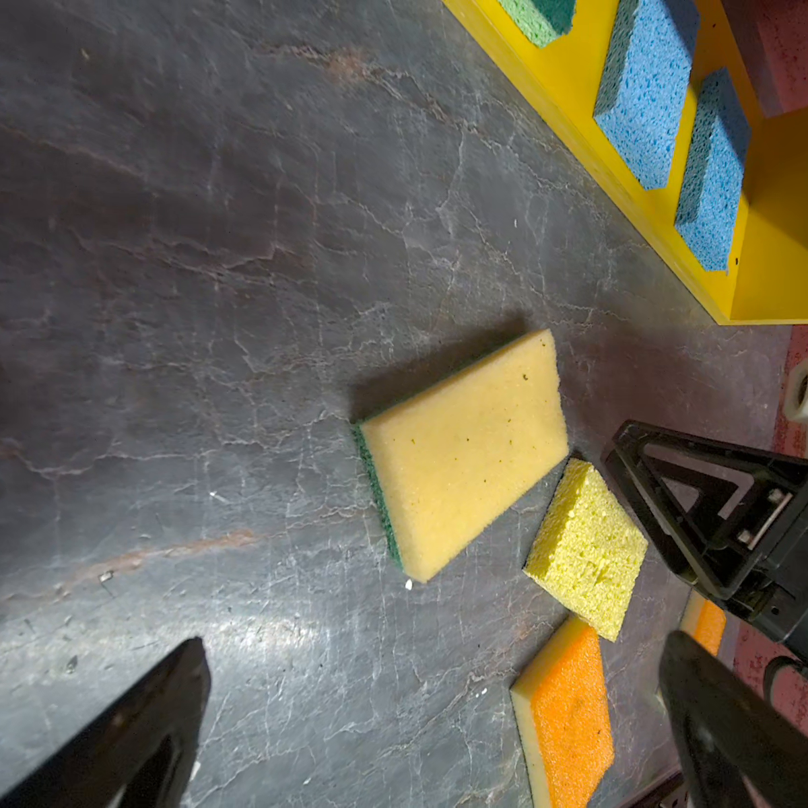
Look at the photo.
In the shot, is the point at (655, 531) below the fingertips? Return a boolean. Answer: False
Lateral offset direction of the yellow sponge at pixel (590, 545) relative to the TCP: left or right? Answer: Right
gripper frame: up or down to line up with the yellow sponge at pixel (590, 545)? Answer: Down
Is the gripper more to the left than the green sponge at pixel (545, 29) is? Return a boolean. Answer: True
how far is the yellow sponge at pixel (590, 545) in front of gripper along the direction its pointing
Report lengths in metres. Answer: 0.158 metres
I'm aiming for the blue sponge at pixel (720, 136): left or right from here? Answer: Right
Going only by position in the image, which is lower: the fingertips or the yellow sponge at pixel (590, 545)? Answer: The fingertips
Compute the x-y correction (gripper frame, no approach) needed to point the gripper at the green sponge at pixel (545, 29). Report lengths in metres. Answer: Right 0.054 metres and up 0.137 metres
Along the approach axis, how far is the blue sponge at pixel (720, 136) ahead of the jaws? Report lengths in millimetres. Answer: 332 millimetres
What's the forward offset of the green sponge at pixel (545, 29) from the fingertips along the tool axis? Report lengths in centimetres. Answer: 19.7 centimetres
